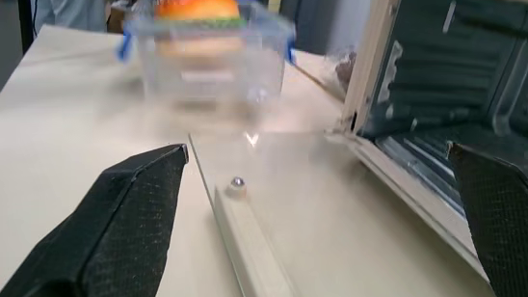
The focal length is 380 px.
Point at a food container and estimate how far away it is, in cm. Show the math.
Position in the image: (194, 60)
Edges: (136, 48), (289, 52)
Apparent size = sqrt((289 - 136)**2 + (52 - 48)**2) = 153 px
Physical size ~ 13.9 cm
Depth = focal length * physical size / apparent size = 380 * 13.9 / 153 = 34.5 cm
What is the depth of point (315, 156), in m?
0.390
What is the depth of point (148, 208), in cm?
7.7
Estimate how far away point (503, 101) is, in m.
0.428
